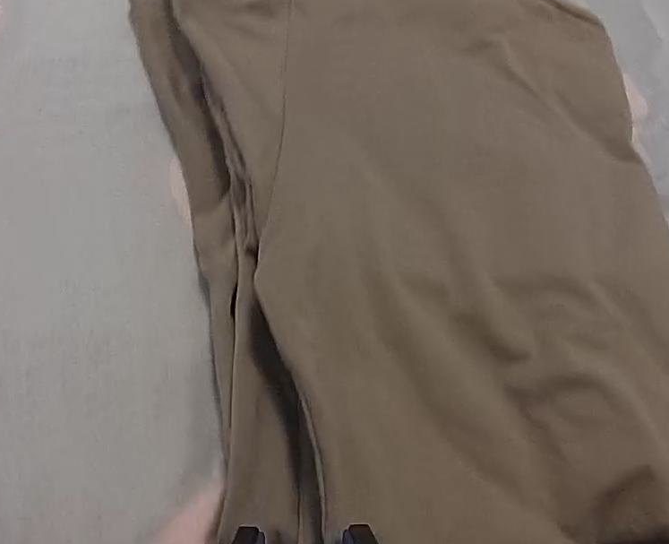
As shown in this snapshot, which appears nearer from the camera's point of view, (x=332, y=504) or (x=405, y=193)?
(x=332, y=504)

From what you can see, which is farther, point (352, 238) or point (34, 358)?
point (352, 238)

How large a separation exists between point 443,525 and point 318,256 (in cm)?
9.5

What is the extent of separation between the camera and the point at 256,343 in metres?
0.208

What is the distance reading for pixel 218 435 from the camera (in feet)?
0.672

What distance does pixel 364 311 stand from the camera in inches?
8.49

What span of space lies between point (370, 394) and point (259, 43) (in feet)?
0.464

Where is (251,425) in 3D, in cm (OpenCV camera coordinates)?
(-2.5, 4.6, 19.8)

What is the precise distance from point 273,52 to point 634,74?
231mm

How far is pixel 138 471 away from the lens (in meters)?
0.193

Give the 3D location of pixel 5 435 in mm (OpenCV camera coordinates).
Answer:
(-103, 48, 187)

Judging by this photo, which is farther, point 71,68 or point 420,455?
point 71,68

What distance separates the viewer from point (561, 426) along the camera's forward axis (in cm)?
21.7

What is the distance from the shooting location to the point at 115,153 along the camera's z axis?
0.789ft

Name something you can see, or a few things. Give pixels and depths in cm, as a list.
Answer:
- brown garment [419, 252]: 23.5 cm

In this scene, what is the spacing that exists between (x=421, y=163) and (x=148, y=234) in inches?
4.08

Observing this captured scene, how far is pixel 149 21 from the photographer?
0.260 m

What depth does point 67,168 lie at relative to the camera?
9.18 inches
